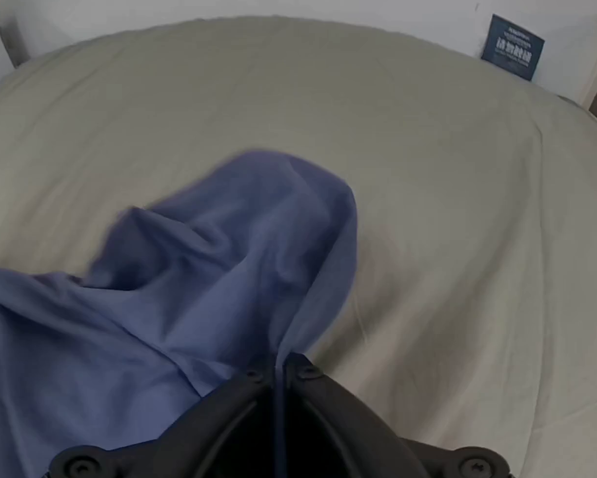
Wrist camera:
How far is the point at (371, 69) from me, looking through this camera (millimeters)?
333 mm
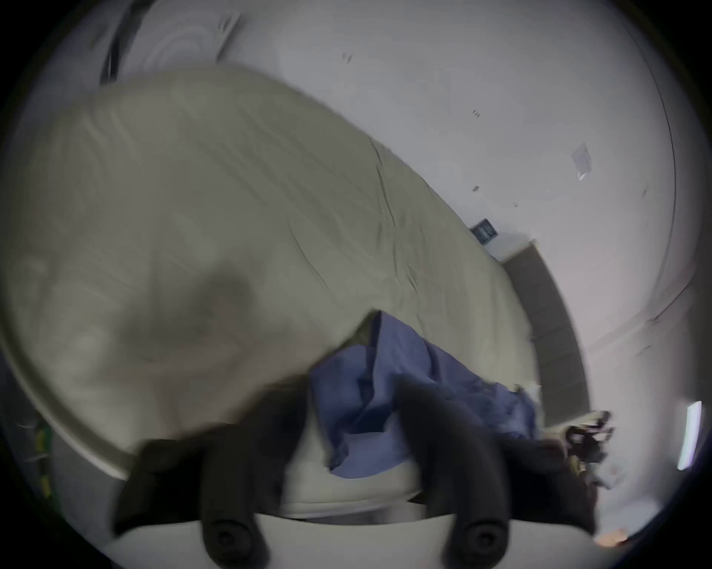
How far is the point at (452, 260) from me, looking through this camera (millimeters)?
606 mm
